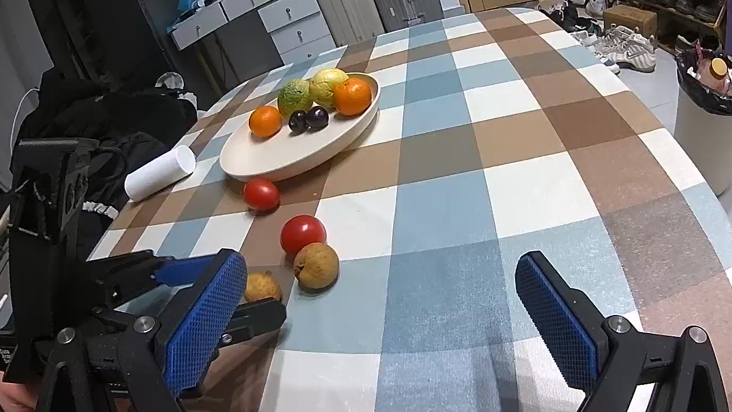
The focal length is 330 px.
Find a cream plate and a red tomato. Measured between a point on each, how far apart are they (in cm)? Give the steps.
Cream plate: at (270, 158), depth ~ 34.6 cm
Red tomato: at (261, 194), depth ~ 26.3 cm
Difference in the image plane ~ 3.8 cm
Depth difference = 34.6 - 26.3 = 8.3 cm
Distance = sqrt(difference in the image plane**2 + depth difference**2) = sqrt(3.8**2 + 8.3**2) = 9.1 cm
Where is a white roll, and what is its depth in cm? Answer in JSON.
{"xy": [161, 172], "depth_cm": 38.1}
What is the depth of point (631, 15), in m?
0.998
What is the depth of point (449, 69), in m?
0.385
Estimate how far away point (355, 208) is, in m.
0.243
